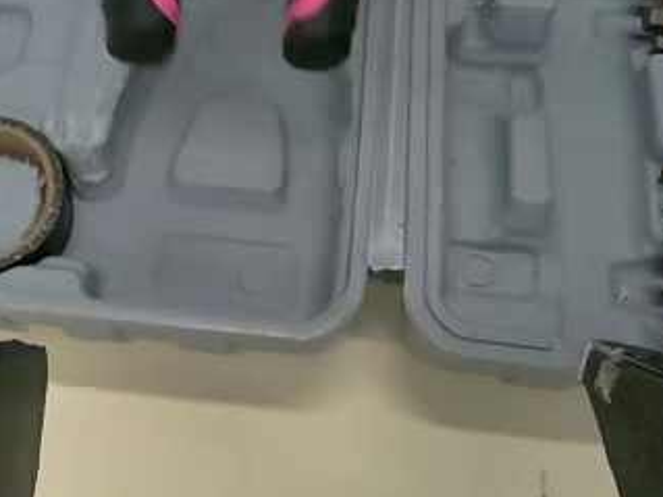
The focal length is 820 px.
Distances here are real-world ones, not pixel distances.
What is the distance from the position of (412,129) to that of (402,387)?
2.35 inches

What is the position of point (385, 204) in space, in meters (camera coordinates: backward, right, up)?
(-0.186, 0.012, 0.009)

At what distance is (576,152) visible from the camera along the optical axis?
21.2 centimetres

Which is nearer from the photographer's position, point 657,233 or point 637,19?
point 657,233

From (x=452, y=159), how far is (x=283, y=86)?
4.7 centimetres

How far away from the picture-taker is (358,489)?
18.0 centimetres

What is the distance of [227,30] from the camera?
22.3 centimetres

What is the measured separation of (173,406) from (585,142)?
0.121 m

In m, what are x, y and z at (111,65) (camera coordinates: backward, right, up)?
(-0.201, -0.055, 0.046)

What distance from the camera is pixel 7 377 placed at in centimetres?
8.1

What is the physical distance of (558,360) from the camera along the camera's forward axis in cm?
17.2

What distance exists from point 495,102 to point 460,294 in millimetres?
55

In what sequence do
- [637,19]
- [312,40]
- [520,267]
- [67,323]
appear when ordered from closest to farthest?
[312,40]
[67,323]
[520,267]
[637,19]

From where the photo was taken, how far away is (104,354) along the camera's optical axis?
18.8cm

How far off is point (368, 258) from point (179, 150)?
0.060 metres

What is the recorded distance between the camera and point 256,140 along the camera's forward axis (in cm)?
20.7

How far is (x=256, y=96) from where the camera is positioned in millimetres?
214

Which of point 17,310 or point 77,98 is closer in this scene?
point 17,310

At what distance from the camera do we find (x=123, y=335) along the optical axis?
18.4 centimetres

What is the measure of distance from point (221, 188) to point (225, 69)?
37 millimetres

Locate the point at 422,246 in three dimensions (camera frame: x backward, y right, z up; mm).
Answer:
(-182, 19, 0)

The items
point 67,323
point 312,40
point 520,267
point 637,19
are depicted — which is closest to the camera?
point 312,40

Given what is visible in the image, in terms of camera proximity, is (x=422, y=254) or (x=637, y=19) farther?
(x=637, y=19)
